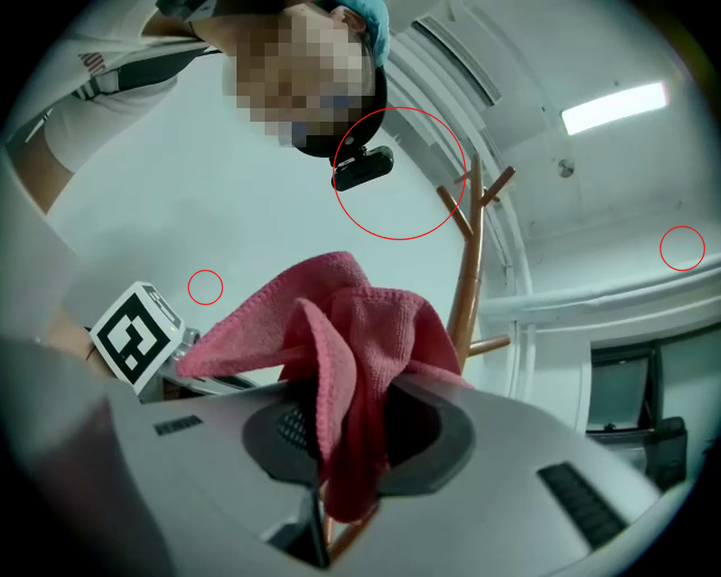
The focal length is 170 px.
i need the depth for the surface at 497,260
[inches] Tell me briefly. The camera is 73.4in from the surface at 497,260.
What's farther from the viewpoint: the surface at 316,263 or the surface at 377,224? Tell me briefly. The surface at 377,224, by depth.
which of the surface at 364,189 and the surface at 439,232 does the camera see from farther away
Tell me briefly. The surface at 439,232 is further away.
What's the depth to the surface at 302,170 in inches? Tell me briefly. I'd say 24.8in.
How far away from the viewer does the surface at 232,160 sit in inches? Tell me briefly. It's roughly 18.0in from the lens.
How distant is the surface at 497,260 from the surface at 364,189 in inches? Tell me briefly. About 80.8in, straight-line.
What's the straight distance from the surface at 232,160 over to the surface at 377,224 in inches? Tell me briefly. Approximately 28.2in.
